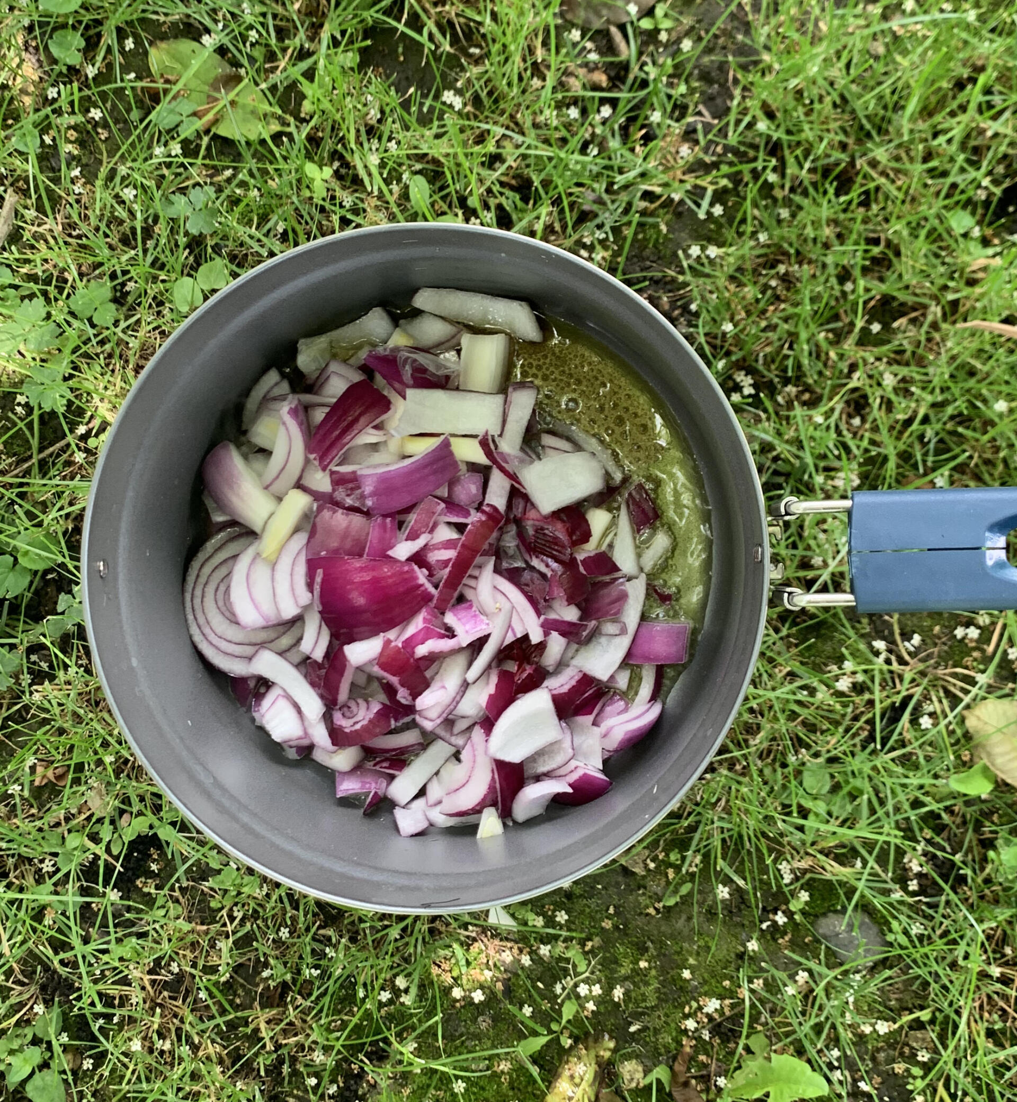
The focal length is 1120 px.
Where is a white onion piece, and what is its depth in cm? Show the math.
Pixel: (480, 311)
Opposite edges: (415, 294), (539, 326)
Size in the image = sqrt((539 - 415)**2 + (326 - 294)**2) = 128 px
True size ~ 3.6 cm
Depth = focal length * true size / size in the image = 1120 * 3.6 / 128 = 31.5 cm
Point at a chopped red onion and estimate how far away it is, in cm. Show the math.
Pixel: (366, 594)
Opposite edges: (312, 591), (433, 595)
Size in the image = sqrt((433 - 312)**2 + (595 - 591)**2) = 121 px
True size ~ 3.3 cm
Depth = focal length * true size / size in the image = 1120 * 3.3 / 121 = 30.5 cm
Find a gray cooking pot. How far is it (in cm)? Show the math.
Pixel: (203, 698)
Opposite edges: (340, 235), (429, 907)
Size in the image = sqrt((429 - 340)**2 + (907 - 235)**2) = 678 px
True size ~ 17.7 cm
Depth = focal length * true size / size in the image = 1120 * 17.7 / 678 = 29.2 cm
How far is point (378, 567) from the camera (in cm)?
30.1
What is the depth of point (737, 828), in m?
0.334
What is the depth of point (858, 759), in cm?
33.5
